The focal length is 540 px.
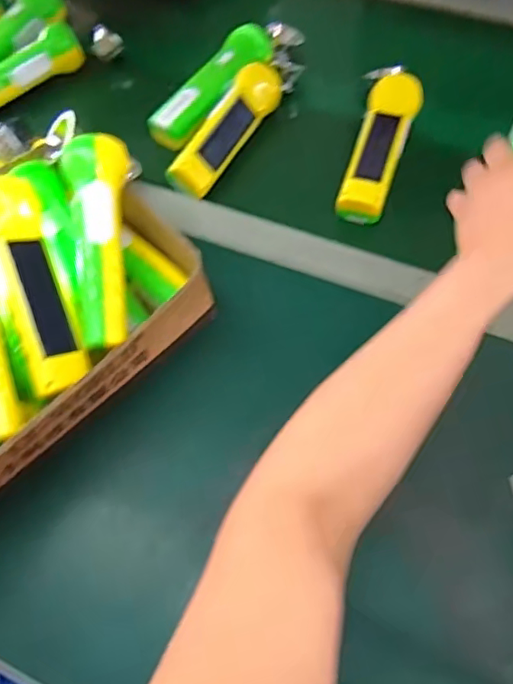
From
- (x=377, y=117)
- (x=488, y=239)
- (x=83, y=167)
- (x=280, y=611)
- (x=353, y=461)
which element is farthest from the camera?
(x=377, y=117)

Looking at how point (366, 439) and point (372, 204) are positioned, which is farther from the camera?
point (372, 204)

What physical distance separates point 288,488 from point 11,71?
61.1 cm

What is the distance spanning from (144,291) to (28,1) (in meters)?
0.467

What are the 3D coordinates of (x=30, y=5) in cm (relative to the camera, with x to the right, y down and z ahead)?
(-27.6, -40.8, 70.0)

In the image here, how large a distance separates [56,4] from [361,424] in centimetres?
69.3

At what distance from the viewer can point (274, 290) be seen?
0.506m

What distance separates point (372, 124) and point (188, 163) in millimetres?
194

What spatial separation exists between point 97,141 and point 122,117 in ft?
1.107

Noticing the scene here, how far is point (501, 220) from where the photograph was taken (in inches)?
14.04

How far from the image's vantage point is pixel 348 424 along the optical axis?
0.300m

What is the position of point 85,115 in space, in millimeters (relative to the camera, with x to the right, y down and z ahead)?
(-220, -289, 727)

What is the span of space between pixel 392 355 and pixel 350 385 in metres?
0.035

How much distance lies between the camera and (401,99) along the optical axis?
58.0 centimetres

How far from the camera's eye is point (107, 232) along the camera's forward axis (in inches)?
16.60

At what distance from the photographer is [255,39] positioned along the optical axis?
0.641 m

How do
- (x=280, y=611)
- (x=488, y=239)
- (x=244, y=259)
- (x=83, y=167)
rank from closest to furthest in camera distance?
(x=280, y=611)
(x=488, y=239)
(x=83, y=167)
(x=244, y=259)

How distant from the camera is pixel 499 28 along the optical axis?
28.97 inches

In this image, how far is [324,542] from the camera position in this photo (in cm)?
27.1

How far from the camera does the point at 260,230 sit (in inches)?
21.18

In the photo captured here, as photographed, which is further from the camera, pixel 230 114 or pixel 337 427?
pixel 230 114

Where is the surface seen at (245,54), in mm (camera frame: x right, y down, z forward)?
(-12, -316, 633)

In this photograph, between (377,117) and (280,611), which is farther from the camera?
(377,117)
